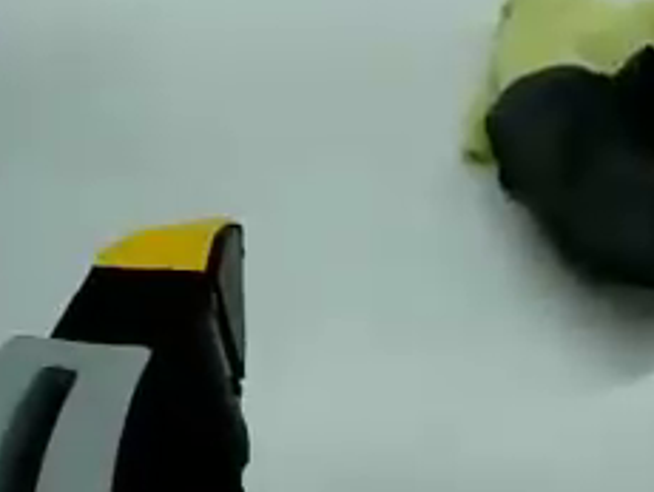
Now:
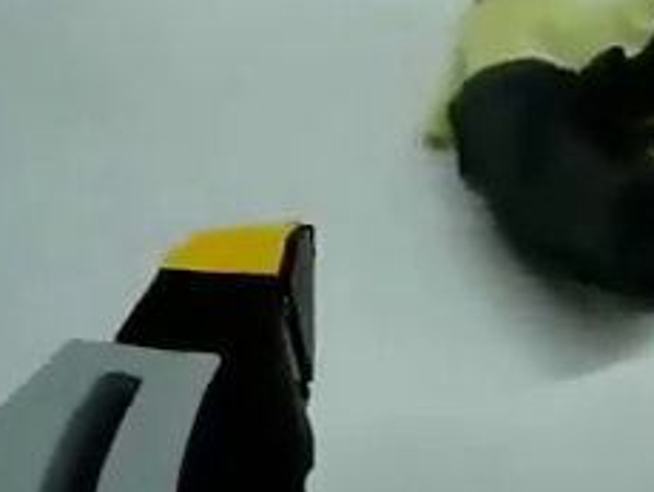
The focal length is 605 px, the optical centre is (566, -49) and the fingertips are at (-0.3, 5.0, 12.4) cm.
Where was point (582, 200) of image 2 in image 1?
[627, 201]
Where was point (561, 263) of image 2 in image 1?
[610, 265]
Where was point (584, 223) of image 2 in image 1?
[630, 223]
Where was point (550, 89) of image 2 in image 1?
[585, 94]
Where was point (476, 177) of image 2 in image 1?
[518, 188]
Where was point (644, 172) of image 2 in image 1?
out of view
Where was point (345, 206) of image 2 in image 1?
[382, 224]
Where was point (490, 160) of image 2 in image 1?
[531, 169]
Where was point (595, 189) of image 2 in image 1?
[639, 189]
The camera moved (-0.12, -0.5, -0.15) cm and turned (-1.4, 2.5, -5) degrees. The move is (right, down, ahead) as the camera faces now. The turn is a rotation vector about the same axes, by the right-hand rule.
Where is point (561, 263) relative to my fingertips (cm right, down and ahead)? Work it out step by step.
Same point in image 1: (610, 265)
Lens distortion: too large to triangulate
Estimated depth ≈ 20.6 cm
Right of the camera ≈ -0.2 cm
Down from the camera ≈ 11.7 cm
Offset = (right, down, depth) − fingertips = (-0.2, 11.7, 20.6) − (-0.3, 5.0, 12.4) = (0.1, 6.7, 8.2) cm
Between the fingers? no
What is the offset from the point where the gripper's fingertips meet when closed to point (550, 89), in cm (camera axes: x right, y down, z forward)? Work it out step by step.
Same point in image 1: (585, 94)
Lens distortion: small
Without the rotation = (585, 94) rotated by (1.4, -2.5, 5) degrees = (547, 78)
Shift in y = 78 − 89 = -11 px
Pixels from centre = 78 − (-49) = 127 px
Depth = (focal length × move down − pixels from centre × move ahead) ÷ shift = (605 × (-0.5) − 127 × (-0.15)) ÷ (-11) = (-302.5 − (-19.05)) ÷ (-11) = -283.45 ÷ (-11) = 25.8 cm
Right of the camera = (x − centre x) × depth ÷ focal length = (550 − 566) × 25.8 ÷ 605 = -0.7 cm
Down from the camera = (y − centre y) × depth ÷ focal length = (89 − (-49)) × 25.8 ÷ 605 = 5.9 cm
Offset = (right, down, depth) − fingertips = (-0.7, 5.9, 25.8) − (-0.3, 5.0, 12.4) = (-0.4, 0.9, 13.4) cm
Between the fingers? no
